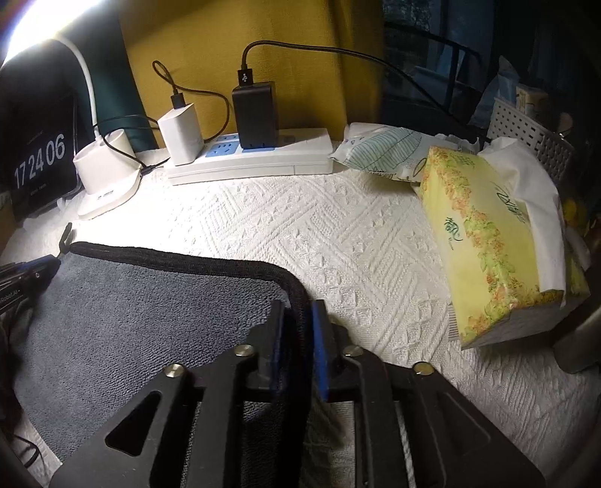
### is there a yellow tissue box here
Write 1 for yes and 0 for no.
1

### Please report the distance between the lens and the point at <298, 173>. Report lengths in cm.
23.4 centimeters

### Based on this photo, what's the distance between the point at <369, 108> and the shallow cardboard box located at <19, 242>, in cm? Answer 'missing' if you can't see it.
missing

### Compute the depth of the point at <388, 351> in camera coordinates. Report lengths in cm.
11.5 centimeters

